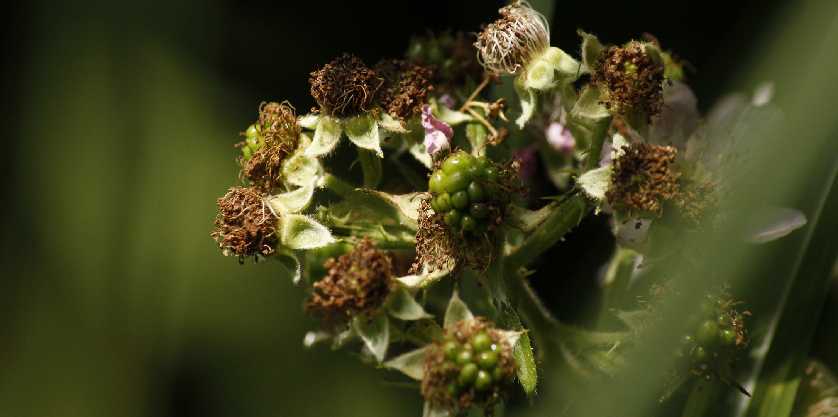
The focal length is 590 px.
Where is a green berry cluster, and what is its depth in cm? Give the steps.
Position in the image: (715, 337)
Edges: (705, 378), (726, 293)
Size in the image = √((726 − 705)² + (378 − 293)²) = 88 px
Physical size ≈ 1.0 cm
Depth = focal length × physical size ÷ size in the image = 590 × 1.0 ÷ 88 = 6.7 cm
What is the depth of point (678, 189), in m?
0.069
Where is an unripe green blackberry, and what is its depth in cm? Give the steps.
Position in the image: (468, 367)
Edges: (427, 400), (506, 339)
Size in the image = √((506 − 427)² + (400 − 339)²) = 100 px
Physical size ≈ 1.1 cm
Depth = focal length × physical size ÷ size in the image = 590 × 1.1 ÷ 100 = 6.5 cm
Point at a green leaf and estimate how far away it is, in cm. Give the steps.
Position in the image: (520, 351)
Edges: (506, 304), (534, 399)
Size in the image = √((534 − 506)² + (399 − 304)²) = 99 px
Physical size ≈ 1.1 cm
Depth = focal length × physical size ÷ size in the image = 590 × 1.1 ÷ 99 = 6.6 cm
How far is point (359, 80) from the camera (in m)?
0.078
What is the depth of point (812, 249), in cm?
7.2
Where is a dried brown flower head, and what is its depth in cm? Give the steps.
Position in the image: (352, 285)
Edges: (317, 316), (384, 253)
Size in the image = √((384 − 317)² + (316 − 253)²) = 92 px
Physical size ≈ 1.1 cm
Depth = focal length × physical size ÷ size in the image = 590 × 1.1 ÷ 92 = 7.1 cm
